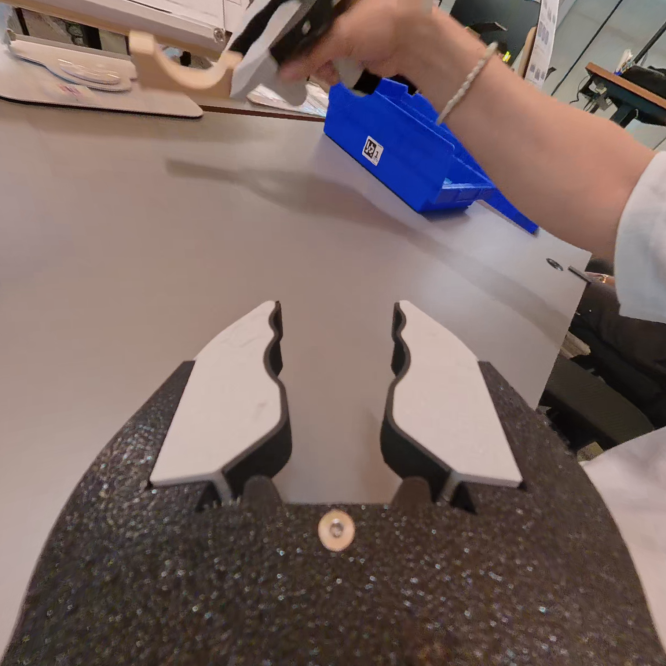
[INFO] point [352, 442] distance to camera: 19.6 centimetres
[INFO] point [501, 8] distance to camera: 472.4 centimetres
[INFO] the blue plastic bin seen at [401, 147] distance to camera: 44.9 centimetres
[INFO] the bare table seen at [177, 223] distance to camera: 26.9 centimetres
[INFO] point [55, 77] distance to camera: 34.5 centimetres
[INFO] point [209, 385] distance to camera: 8.2 centimetres
